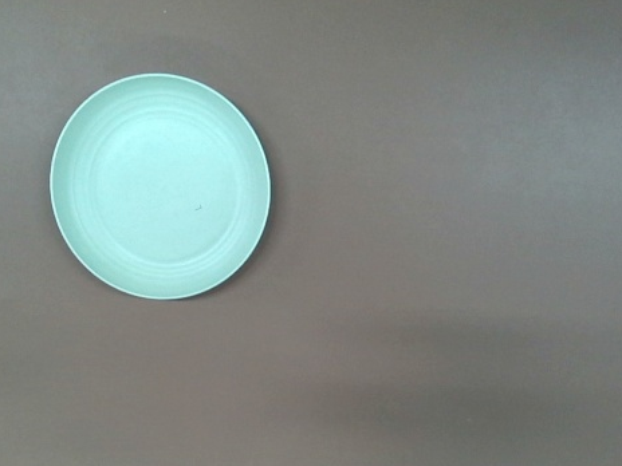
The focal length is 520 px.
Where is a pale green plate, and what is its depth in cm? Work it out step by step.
Location: (161, 181)
Endpoints: (80, 107), (239, 265)
Size in pixels = sqrt((239 - 80)^2 + (265 - 107)^2) = 224 px
Physical size: about 22.5 cm
Depth = focal length * physical size / size in pixels = 520 * 22.5 / 224 = 52.2 cm
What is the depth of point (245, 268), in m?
0.57
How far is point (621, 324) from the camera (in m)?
0.57
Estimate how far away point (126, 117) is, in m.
0.53
